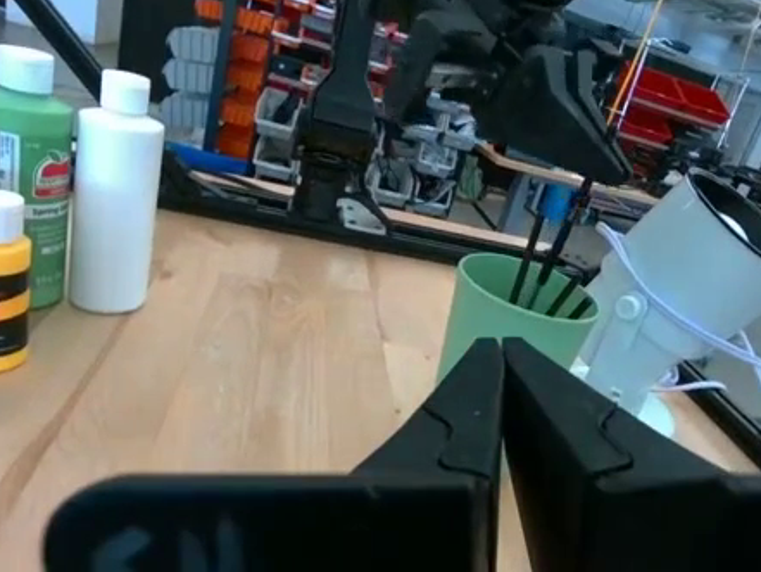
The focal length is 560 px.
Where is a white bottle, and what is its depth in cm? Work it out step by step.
Position in the image: (119, 142)
Endpoints: (108, 311), (124, 73)
Size in pixels = sqrt((124 - 108)^2 + (311 - 73)^2) = 239 px
Actual size: about 16.1 cm
Distance = focal length * actual size / size in pixels = 560 * 16.1 / 239 = 37.7 cm
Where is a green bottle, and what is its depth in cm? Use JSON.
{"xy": [19, 116], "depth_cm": 32.3}
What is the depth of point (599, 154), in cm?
29.8
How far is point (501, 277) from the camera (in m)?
0.354
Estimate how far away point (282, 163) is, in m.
2.115
